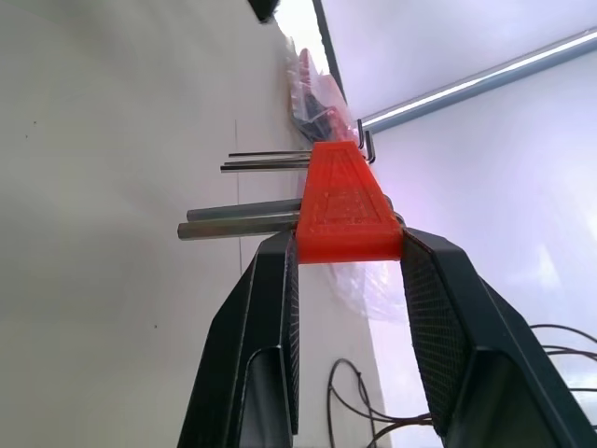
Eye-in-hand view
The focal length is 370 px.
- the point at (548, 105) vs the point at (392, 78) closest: The point at (548, 105).
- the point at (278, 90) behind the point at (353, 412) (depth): 16 centimetres.
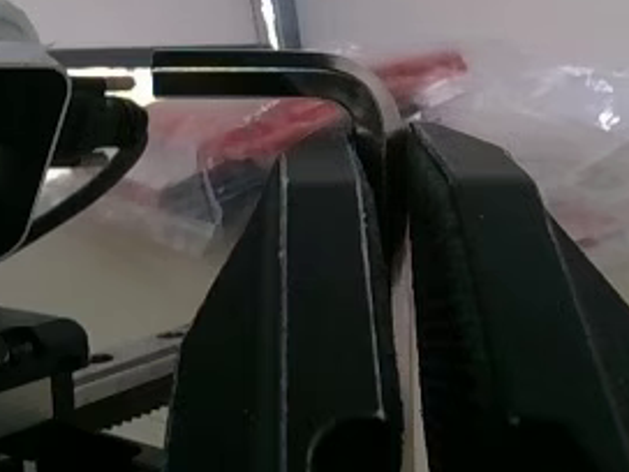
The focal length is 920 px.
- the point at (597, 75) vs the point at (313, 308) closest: The point at (313, 308).
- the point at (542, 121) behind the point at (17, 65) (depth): 44 centimetres.
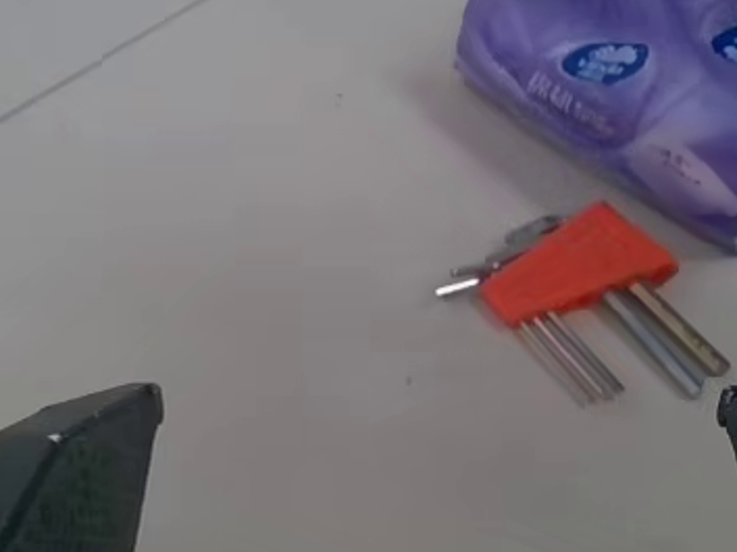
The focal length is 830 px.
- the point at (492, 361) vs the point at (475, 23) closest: The point at (492, 361).
